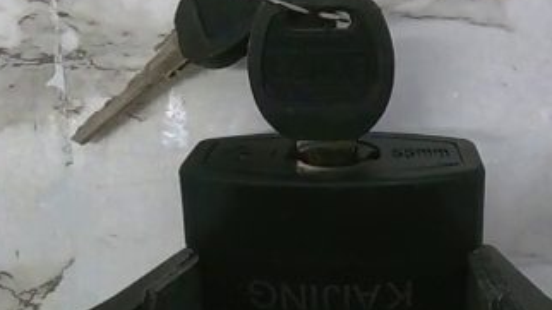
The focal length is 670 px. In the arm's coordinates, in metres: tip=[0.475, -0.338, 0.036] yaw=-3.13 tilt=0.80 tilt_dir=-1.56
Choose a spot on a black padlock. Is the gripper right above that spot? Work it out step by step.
Black padlock: pixel (331, 268)
Where the gripper would land: (337, 258)
Error right in the image ≈ 0.000 m
Error up in the image ≈ 0.003 m
Image right, in the arm's axes = (cos(yaw), sin(yaw)) = (cos(-3.13), sin(-3.13)) = (-1.000, -0.012)
Image up, in the arm's axes = (-sin(yaw), cos(yaw)) = (0.012, -1.000)
Move = error right * image right + error up * image up = 0.000 * (-1.000, -0.012) + 0.003 * (0.012, -1.000) = (0.000, -0.003) m
New position = tip + move = (0.475, -0.338) + (0.000, -0.003) = (0.475, -0.341) m
Length of the move = sqrt(0.000^2 + (-0.003)^2) = 0.003 m
Lined up (within 0.02 m)? 0.003 < 0.02, so yes
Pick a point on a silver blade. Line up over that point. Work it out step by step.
Silver blade: pixel (167, 62)
Where the gripper would land: (337, 258)
Error right in the image ≈ -0.039 m
Error up in the image ≈ 0.044 m
Image right, in the arm's axes = (cos(yaw), sin(yaw)) = (cos(-3.13), sin(-3.13)) = (-1.000, -0.012)
Image up, in the arm's axes = (-sin(yaw), cos(yaw)) = (0.012, -1.000)
Move = error right * image right + error up * image up = -0.039 * (-1.000, -0.012) + 0.044 * (0.012, -1.000) = (0.040, -0.044) m
New position = tip + move = (0.475, -0.338) + (0.040, -0.044) = (0.515, -0.382) m
Length of the move = sqrt(0.040^2 + (-0.044)^2) = 0.059 m
Already lined up (within 0.02 m)? 0.059 >= 0.02, so no
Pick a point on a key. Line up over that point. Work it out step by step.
Key: pixel (220, 2)
Where the gripper would land: (337, 258)
Error right in the image ≈ -0.023 m
Error up in the image ≈ 0.054 m
Image right, in the arm's axes = (cos(yaw), sin(yaw)) = (cos(-3.13), sin(-3.13)) = (-1.000, -0.012)
Image up, in the arm's axes = (-sin(yaw), cos(yaw)) = (0.012, -1.000)
Move = error right * image right + error up * image up = -0.023 * (-1.000, -0.012) + 0.054 * (0.012, -1.000) = (0.024, -0.054) m
New position = tip + move = (0.475, -0.338) + (0.024, -0.054) = (0.499, -0.392) m
Length of the move = sqrt(0.024^2 + (-0.054)^2) = 0.059 m
Already lined up (within 0.02 m)? 0.059 >= 0.02, so no
